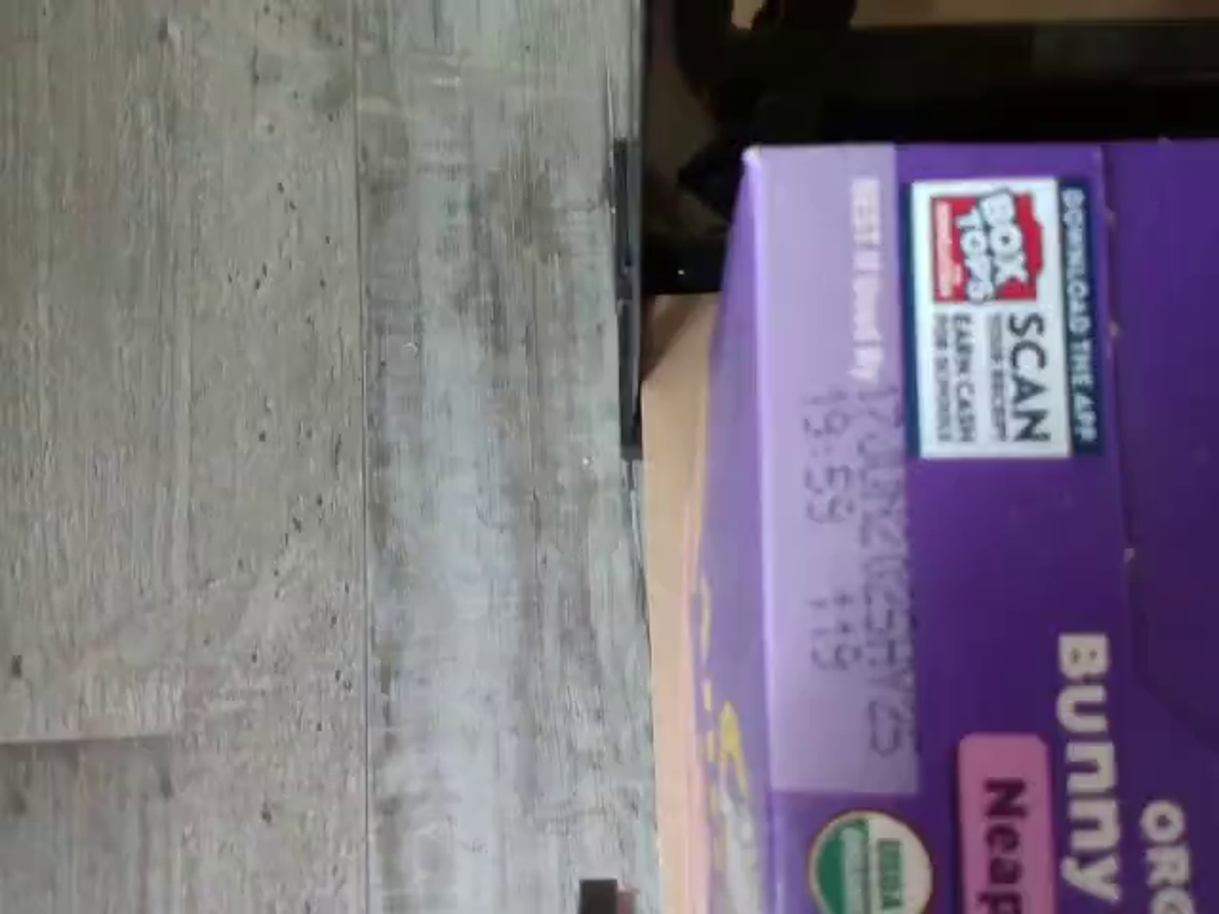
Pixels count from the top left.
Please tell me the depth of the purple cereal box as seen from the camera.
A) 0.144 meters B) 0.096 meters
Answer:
B
